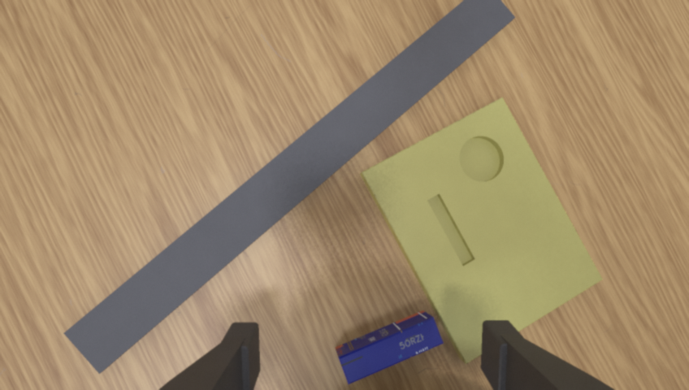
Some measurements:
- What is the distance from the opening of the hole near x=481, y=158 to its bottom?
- 5 mm
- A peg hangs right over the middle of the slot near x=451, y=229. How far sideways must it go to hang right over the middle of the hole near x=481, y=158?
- 42 mm
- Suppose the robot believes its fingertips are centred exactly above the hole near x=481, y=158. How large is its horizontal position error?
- 108 mm
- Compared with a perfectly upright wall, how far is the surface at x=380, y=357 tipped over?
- 90 deg
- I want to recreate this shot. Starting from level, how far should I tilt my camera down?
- 82 deg
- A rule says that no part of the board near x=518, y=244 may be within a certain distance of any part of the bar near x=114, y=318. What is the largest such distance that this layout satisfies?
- 9 mm
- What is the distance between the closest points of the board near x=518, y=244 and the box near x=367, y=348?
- 5 mm
